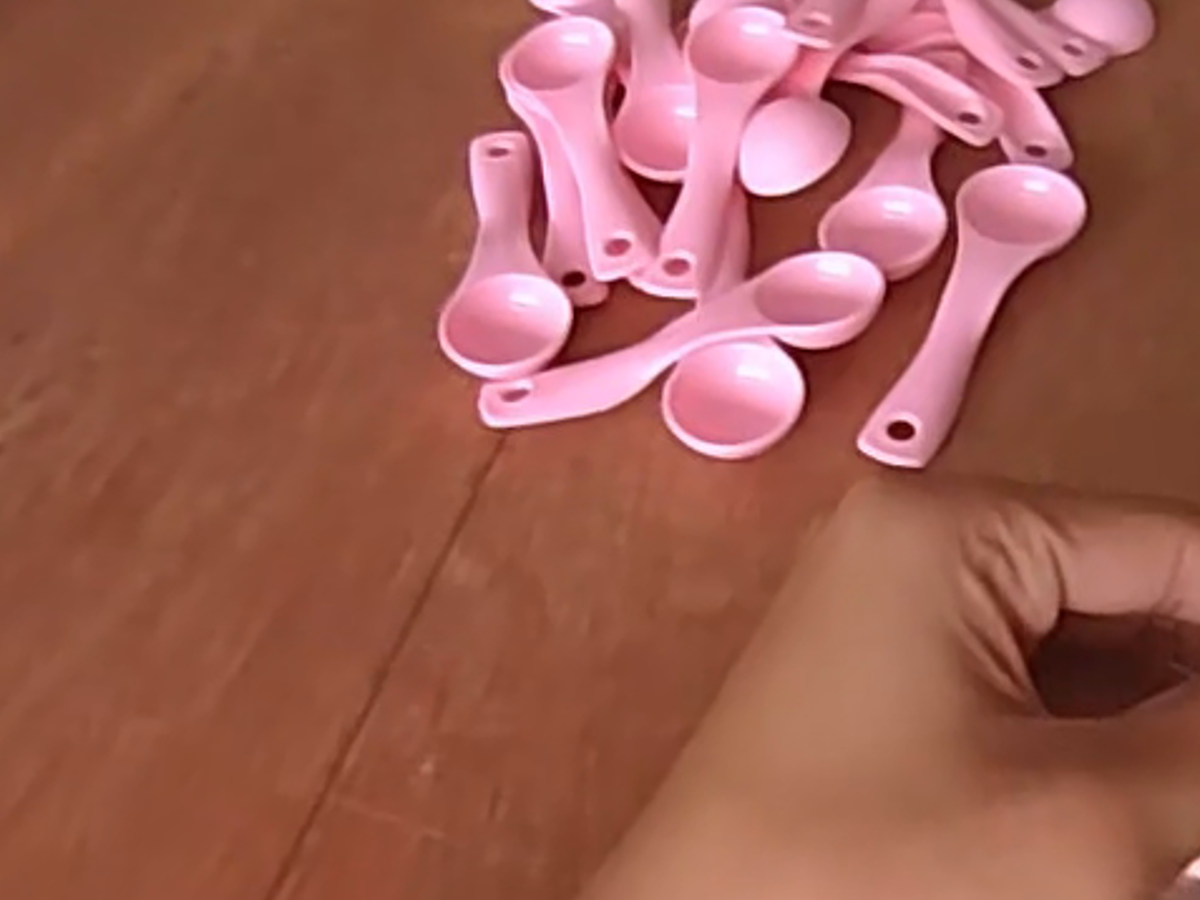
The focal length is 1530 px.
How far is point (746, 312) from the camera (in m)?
0.413
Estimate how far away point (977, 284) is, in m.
0.423
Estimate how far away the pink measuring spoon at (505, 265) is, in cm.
46.8
